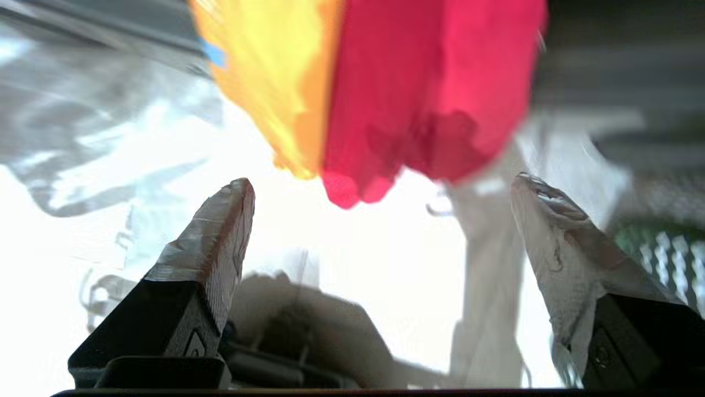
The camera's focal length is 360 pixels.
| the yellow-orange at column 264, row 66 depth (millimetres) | 219 |
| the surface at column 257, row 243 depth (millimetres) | 652 |
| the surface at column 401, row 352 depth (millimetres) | 657 |
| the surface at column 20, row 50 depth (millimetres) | 632 |
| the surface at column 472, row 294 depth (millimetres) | 632 |
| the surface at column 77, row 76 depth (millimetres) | 629 |
